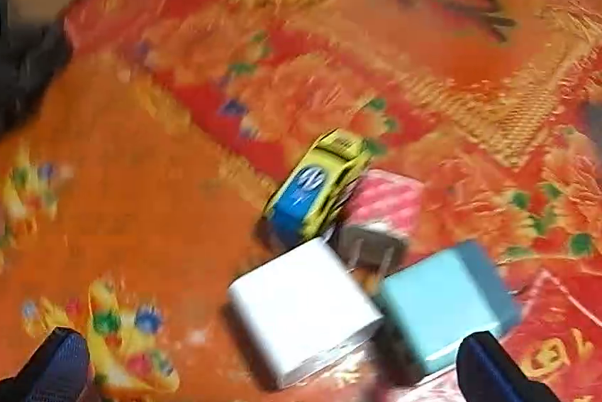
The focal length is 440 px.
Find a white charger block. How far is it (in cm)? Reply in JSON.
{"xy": [303, 312], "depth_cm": 16.5}
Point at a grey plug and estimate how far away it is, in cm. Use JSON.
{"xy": [374, 252], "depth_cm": 19.2}
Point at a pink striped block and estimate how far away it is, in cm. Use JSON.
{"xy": [388, 199], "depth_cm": 18.9}
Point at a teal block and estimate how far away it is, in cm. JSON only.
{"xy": [448, 312], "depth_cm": 15.8}
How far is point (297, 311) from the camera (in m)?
0.17
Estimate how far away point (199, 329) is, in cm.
19.6
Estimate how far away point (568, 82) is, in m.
0.29
